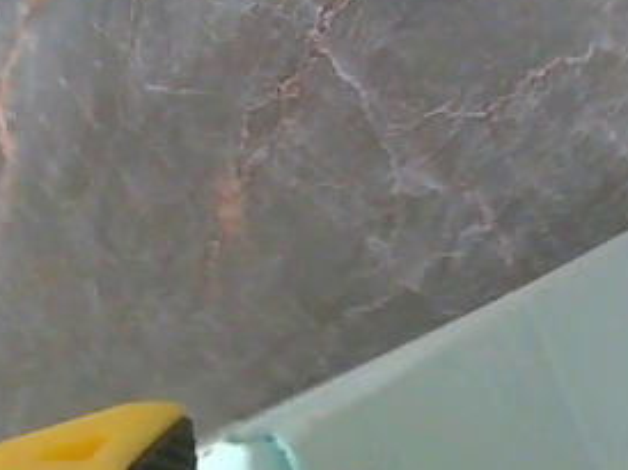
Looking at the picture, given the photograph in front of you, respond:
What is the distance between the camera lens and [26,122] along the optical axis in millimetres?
316

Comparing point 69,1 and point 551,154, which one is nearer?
point 551,154

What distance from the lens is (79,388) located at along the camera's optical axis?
34.4 centimetres

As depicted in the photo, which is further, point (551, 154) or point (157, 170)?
point (157, 170)

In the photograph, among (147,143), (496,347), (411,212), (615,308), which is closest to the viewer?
(496,347)

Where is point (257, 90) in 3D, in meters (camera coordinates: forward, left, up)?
(0.237, 0.014, 0.038)

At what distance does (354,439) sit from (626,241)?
0.254 ft

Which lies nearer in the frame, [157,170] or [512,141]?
[512,141]

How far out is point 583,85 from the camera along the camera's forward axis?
0.569 ft

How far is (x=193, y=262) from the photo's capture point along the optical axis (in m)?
0.28

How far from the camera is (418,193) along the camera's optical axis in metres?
0.21

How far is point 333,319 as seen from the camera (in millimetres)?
244

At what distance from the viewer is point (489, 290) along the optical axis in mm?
206

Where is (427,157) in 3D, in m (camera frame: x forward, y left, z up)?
(0.206, -0.026, 0.018)

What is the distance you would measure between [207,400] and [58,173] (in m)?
0.09

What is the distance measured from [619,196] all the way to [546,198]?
0.02 metres

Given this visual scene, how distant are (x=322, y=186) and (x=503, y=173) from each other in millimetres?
55

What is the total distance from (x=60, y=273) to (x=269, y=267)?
0.11 meters

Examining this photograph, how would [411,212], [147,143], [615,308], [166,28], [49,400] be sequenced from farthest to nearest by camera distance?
[49,400] > [147,143] > [166,28] > [411,212] > [615,308]

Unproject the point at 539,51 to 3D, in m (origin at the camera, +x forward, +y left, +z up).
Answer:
(0.178, -0.046, 0.037)

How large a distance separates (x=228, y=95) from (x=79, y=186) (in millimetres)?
84

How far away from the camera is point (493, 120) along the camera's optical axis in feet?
0.62

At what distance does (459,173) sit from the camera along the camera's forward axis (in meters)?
0.20
